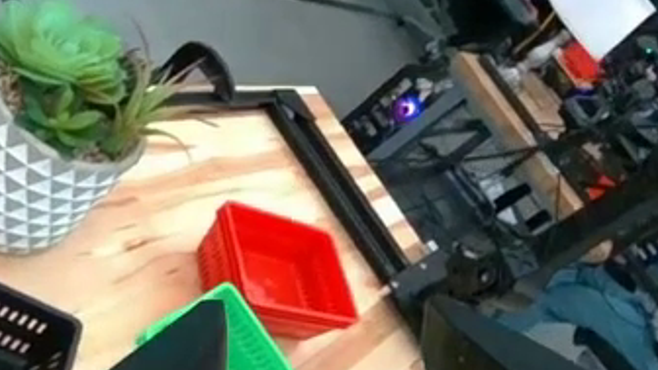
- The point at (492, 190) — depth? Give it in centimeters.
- 321.5 centimeters
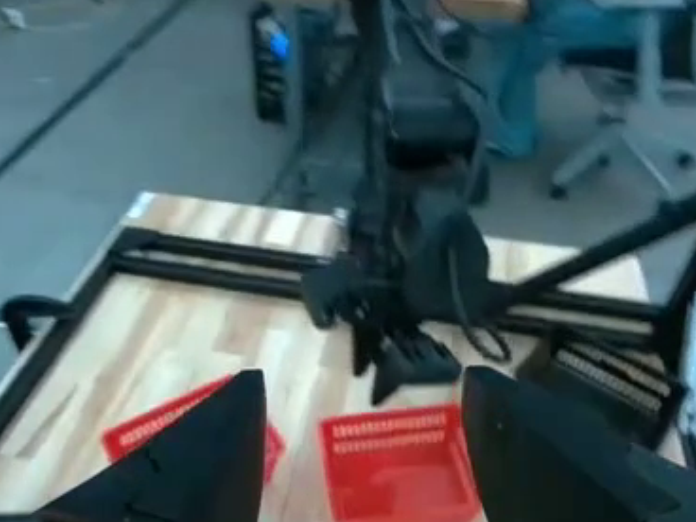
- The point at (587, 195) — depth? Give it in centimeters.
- 263.3 centimeters
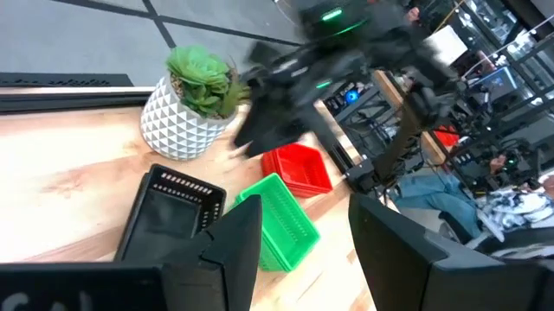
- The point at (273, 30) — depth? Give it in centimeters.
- 356.0 centimeters
